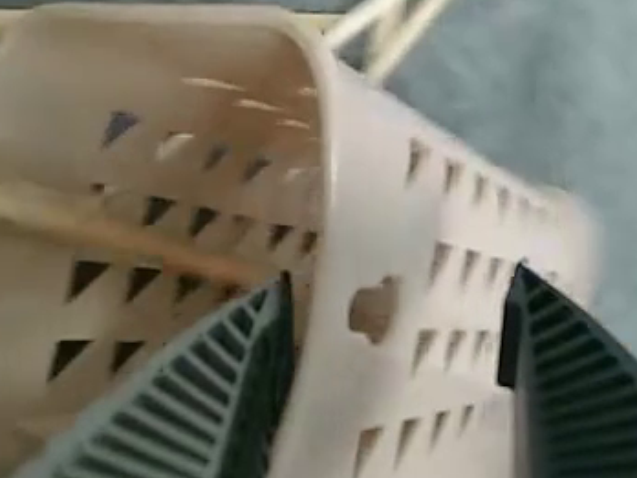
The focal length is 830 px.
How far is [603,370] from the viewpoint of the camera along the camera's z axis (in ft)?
0.332

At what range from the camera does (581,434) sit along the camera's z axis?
3.60 inches

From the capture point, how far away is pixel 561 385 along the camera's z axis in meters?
0.100

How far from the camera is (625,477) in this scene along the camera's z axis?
85mm

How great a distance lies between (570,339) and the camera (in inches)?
4.23

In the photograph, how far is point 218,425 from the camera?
0.321 feet
